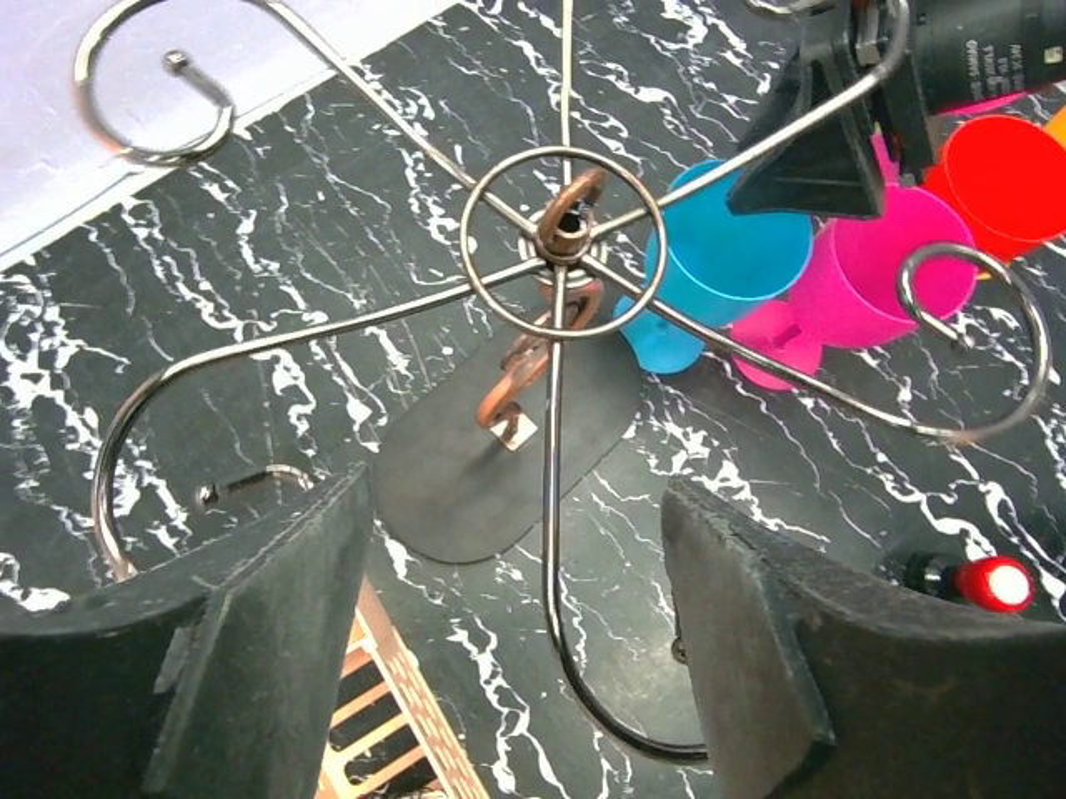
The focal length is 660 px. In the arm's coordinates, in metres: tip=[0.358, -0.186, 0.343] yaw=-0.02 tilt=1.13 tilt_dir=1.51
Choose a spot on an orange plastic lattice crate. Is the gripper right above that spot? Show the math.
Orange plastic lattice crate: pixel (393, 741)
Spot straight below the gripper: (478, 548)
Gap right in the picture ≈ -0.052 m
Gap up in the picture ≈ -0.126 m
Picture right, in the arm's axes = (cos(yaw), sin(yaw)) = (cos(-0.02), sin(-0.02)) = (1.000, -0.020)
Picture up, in the arm's axes = (-sin(yaw), cos(yaw)) = (0.020, 1.000)
Move = gap right × picture right + gap up × picture up = -0.052 × (1.000, -0.020) + (-0.126) × (0.020, 1.000) = (-0.055, -0.125) m
Goal = tip + move = (0.358, -0.186) + (-0.055, -0.125) = (0.303, -0.311) m
Distance to move = √((-0.055)² + (-0.125)²) = 0.137 m
Lined up (within 0.02 m)? 0.137 ≥ 0.02, so no
